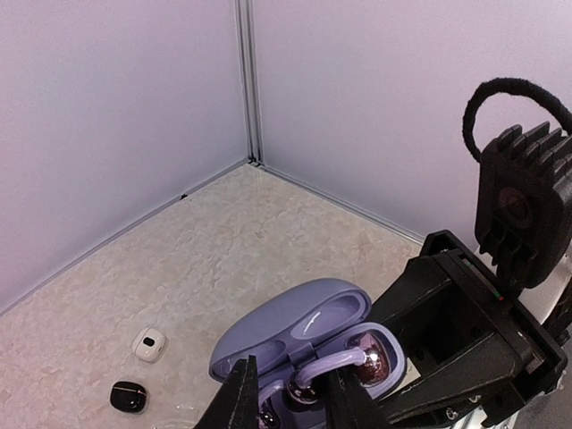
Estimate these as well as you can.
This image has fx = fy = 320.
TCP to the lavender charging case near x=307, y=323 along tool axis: 1 cm.
